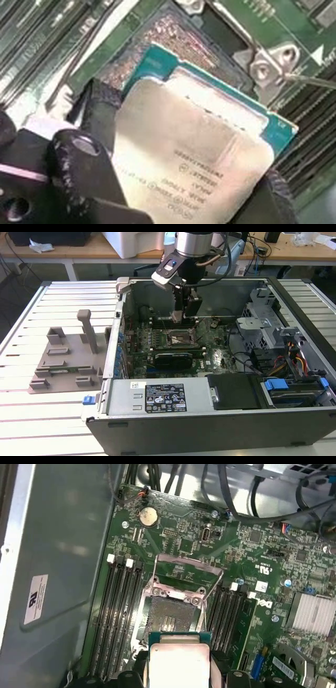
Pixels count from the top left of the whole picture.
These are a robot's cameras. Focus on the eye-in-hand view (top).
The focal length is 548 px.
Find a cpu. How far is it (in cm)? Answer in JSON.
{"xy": [200, 166], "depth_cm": 14.7}
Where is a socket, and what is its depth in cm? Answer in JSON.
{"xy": [179, 28], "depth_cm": 22.3}
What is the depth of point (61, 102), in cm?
23.5
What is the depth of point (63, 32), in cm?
22.3
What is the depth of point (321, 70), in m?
0.23
